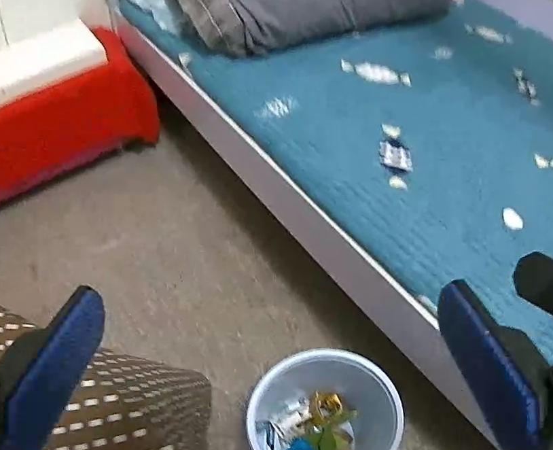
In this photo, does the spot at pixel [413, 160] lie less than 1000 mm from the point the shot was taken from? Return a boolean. true
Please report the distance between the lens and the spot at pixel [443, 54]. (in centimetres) 103.5 cm
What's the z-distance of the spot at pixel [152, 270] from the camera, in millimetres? 1086 mm
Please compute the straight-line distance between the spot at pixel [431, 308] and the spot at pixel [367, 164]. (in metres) 0.293 m
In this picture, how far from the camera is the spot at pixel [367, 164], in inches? 29.2 in
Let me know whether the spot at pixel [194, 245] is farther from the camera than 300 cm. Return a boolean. false
